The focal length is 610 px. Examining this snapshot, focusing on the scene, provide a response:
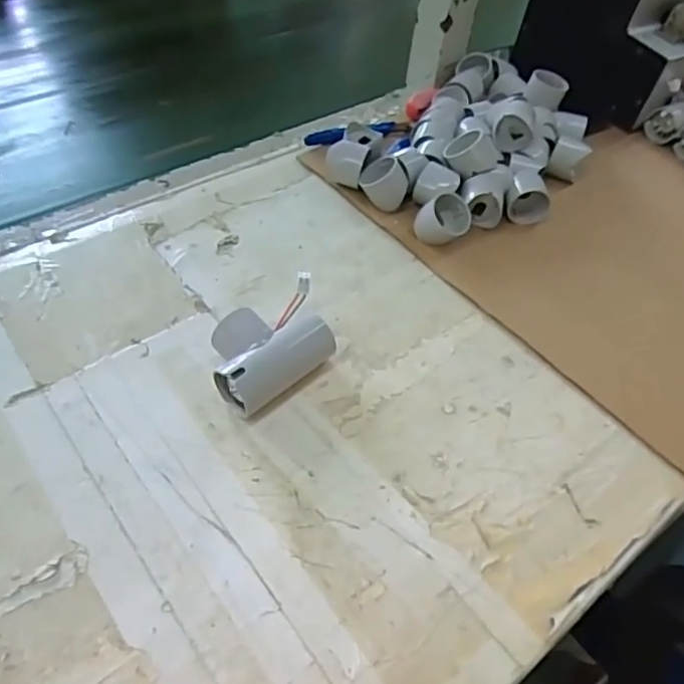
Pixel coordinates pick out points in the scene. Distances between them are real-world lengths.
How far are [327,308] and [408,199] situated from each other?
0.426 ft

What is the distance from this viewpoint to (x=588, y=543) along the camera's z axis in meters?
0.347

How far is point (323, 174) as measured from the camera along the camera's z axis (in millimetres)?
527

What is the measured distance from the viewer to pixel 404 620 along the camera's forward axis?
1.026 ft

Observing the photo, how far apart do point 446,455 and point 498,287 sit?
0.154 m

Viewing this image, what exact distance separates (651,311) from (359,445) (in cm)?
24.9

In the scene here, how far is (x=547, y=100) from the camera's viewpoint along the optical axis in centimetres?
57.3

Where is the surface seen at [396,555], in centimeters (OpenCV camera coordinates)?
(3.0, 11.7, 33.1)

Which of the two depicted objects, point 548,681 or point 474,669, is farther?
point 548,681

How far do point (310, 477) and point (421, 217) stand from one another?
0.230 metres

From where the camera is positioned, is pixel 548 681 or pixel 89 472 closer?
pixel 89 472

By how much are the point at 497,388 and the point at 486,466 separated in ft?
0.197

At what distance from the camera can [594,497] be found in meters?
0.364

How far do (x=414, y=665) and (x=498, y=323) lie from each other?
238mm

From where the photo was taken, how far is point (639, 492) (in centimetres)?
37.0

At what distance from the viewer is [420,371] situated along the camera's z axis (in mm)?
412

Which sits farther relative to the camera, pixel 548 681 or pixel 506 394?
pixel 548 681

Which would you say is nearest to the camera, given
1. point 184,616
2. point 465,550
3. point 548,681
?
point 184,616

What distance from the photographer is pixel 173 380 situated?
15.23 inches

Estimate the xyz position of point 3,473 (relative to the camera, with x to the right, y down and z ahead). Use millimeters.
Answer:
(-189, 73, 339)

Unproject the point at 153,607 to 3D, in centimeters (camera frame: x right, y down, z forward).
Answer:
(-9.5, 13.3, 30.4)

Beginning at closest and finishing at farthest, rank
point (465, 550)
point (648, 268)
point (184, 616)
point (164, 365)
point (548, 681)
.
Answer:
point (184, 616), point (465, 550), point (164, 365), point (648, 268), point (548, 681)

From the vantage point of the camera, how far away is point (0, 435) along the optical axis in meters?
0.352
